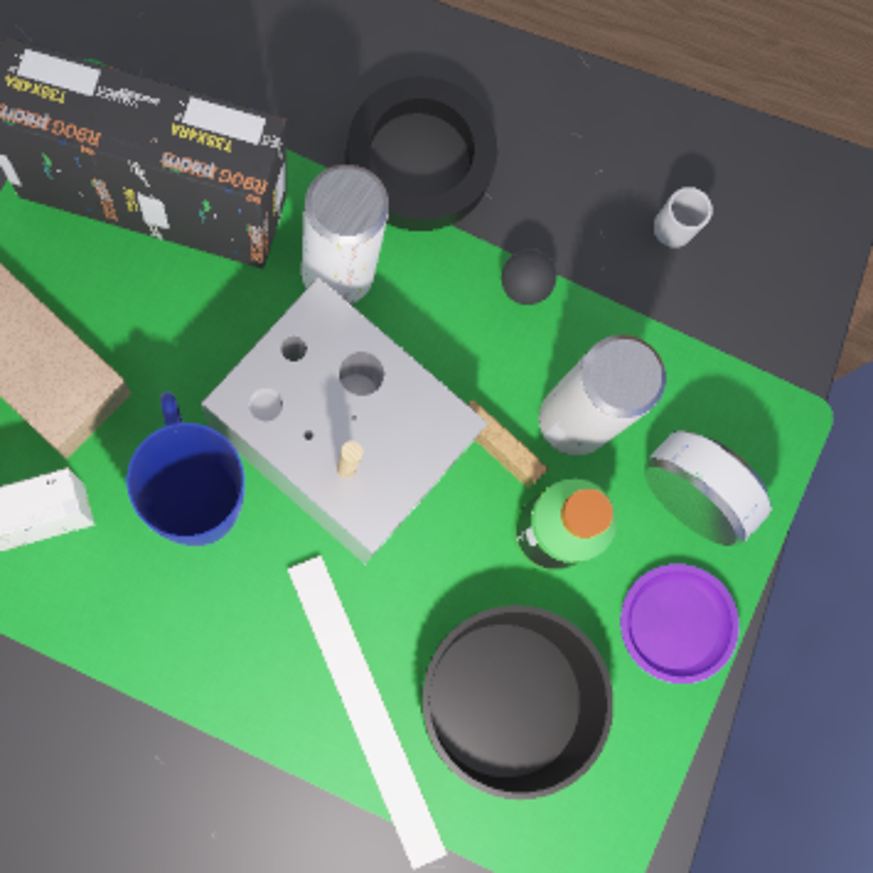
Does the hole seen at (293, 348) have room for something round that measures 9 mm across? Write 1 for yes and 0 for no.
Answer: 1
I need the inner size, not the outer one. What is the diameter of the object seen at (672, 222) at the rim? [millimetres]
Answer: 27 mm
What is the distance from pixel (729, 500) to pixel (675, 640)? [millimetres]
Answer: 120 mm
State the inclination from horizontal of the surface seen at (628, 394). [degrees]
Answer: 0 deg
